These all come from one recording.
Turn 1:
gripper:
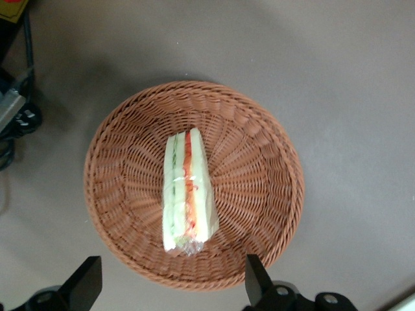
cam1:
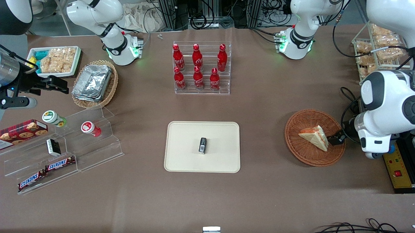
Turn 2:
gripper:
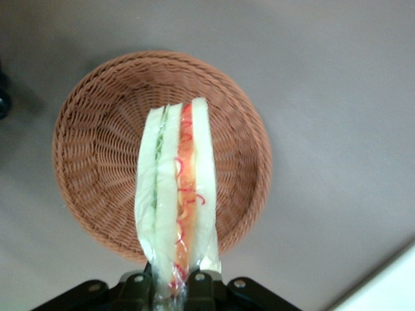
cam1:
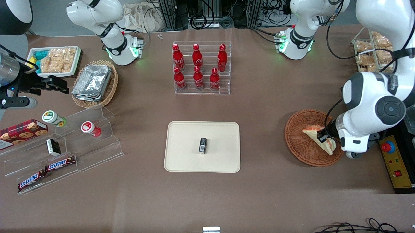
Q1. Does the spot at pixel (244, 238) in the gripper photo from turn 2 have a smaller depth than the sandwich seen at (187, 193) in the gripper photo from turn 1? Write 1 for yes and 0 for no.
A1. 0

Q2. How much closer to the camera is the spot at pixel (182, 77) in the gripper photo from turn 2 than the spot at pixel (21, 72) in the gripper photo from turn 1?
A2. 5 cm

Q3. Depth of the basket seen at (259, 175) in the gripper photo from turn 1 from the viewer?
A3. 36 cm

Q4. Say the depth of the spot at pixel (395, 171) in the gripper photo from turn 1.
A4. 35 cm

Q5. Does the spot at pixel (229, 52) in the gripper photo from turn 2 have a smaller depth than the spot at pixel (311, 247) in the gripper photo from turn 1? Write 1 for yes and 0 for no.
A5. 1

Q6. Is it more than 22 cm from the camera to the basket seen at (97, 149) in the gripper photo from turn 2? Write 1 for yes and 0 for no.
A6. 1

